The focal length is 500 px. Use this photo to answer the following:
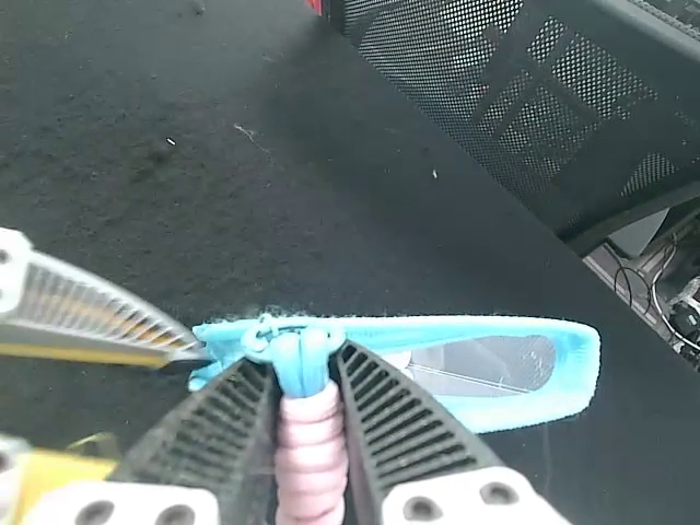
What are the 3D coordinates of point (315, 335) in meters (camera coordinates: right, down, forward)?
(-0.007, 0.018, 0.115)

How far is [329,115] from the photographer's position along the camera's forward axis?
1.537 ft

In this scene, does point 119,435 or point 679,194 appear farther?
point 679,194

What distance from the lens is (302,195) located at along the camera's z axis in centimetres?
41.1

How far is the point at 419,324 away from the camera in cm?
15.1

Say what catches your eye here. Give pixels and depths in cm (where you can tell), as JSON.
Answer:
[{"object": "blue pouch", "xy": [552, 352]}, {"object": "pink coil", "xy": [308, 450], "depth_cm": 11.2}]

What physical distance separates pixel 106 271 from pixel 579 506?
1.175ft

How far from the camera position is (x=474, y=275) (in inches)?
16.43

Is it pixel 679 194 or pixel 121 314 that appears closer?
pixel 121 314

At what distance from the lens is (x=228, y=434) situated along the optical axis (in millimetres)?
91

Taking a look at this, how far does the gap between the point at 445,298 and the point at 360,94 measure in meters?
0.23

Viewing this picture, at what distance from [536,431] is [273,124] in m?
0.33

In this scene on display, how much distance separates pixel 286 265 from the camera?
372 millimetres

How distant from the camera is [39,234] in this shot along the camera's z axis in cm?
33.6

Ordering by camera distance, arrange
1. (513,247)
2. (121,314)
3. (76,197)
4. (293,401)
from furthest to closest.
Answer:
(513,247), (76,197), (121,314), (293,401)

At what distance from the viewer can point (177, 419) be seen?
0.302 feet

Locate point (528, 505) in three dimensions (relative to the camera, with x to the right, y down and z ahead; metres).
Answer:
(0.028, 0.037, 0.075)

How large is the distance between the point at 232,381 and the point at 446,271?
325 mm
